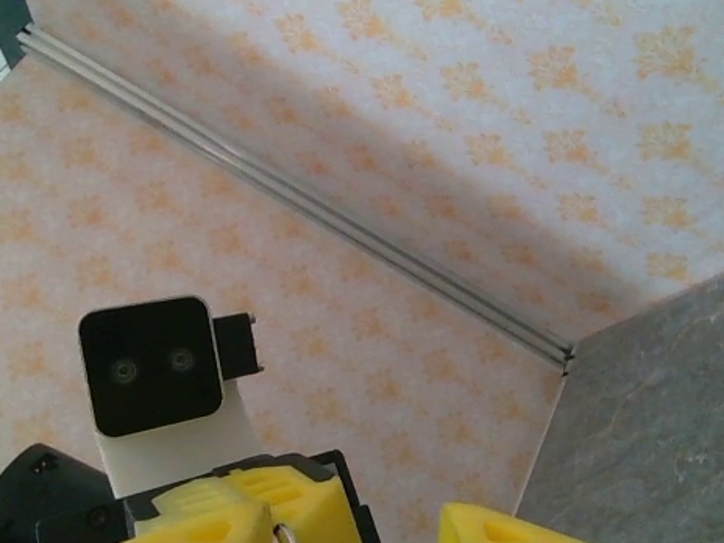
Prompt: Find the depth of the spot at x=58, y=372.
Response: 788 mm

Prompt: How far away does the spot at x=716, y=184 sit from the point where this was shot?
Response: 580 mm

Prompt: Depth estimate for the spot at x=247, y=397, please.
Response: 835 mm

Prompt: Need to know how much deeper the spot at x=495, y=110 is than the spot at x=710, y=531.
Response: 165 mm

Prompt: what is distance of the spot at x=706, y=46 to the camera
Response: 481 mm

